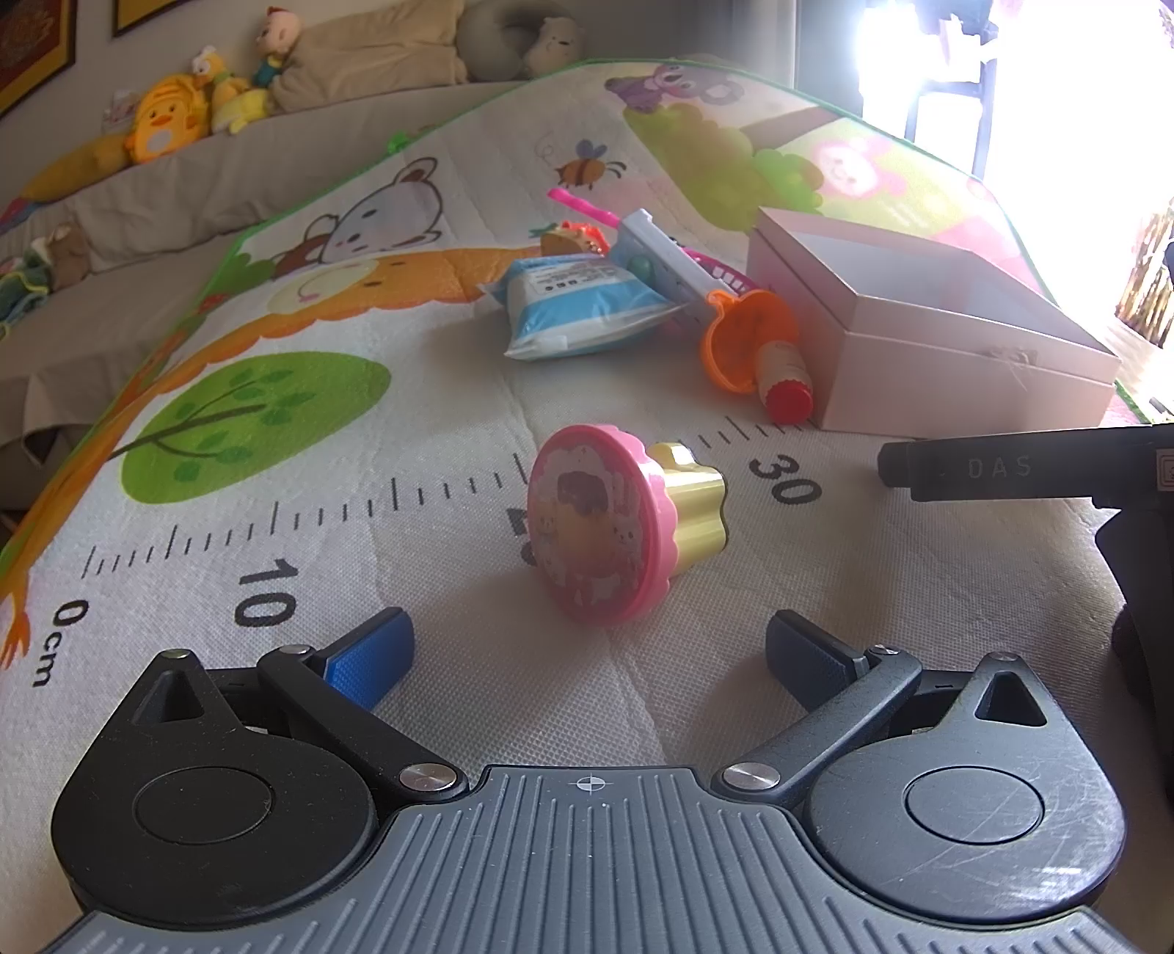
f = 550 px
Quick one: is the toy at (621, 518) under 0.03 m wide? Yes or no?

No.

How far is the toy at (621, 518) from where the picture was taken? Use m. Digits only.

0.131

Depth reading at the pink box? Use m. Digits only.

0.214

